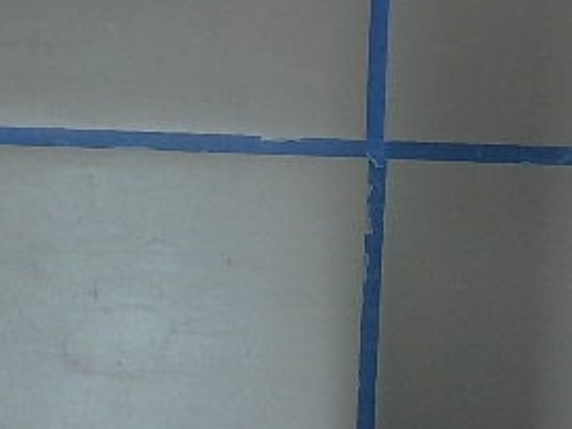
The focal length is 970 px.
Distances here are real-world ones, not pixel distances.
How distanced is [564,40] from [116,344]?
0.296 meters

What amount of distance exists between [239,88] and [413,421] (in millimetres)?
208

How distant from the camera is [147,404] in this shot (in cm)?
54.1

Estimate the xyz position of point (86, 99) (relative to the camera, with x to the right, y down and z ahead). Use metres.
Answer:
(-0.108, -0.063, 0.528)

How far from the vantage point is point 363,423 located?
54.1 centimetres

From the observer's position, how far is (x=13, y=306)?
53.7 cm

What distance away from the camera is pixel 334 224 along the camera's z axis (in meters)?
0.533

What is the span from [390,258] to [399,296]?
2.1 centimetres

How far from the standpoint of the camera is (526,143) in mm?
528

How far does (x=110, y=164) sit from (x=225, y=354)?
0.402 ft

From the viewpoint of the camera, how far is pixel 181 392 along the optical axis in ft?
1.773

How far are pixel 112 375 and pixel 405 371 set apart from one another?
16.3cm

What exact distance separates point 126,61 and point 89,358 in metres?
0.165

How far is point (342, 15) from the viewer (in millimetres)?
523

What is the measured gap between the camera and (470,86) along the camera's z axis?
0.526 meters

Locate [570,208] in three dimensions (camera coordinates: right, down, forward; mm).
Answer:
(156, -3, 531)

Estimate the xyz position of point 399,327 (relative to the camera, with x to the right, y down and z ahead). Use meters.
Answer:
(0.062, 0.062, 0.537)

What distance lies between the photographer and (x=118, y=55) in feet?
1.726
